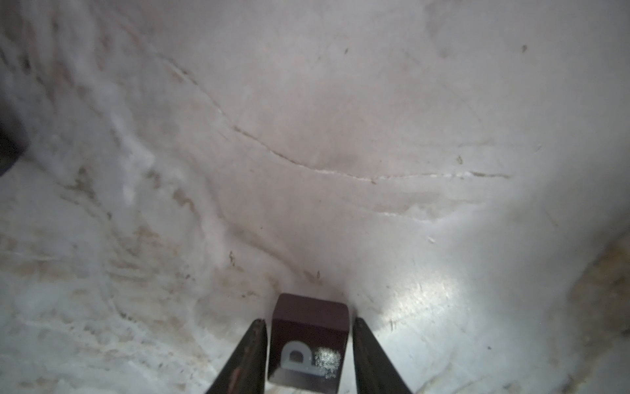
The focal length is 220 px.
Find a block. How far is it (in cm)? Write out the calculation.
Location: (311, 322)
Edges: (270, 336), (345, 350)
Apparent span = √((345 - 270)² + (350 - 336)²) = 76 px
Physical span ≈ 2.9 cm
Depth = focal length × physical span / apparent span = 220 × 2.9 / 76 = 8.4 cm
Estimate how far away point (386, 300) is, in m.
0.09
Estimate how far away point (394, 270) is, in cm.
8.8
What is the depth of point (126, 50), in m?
0.08
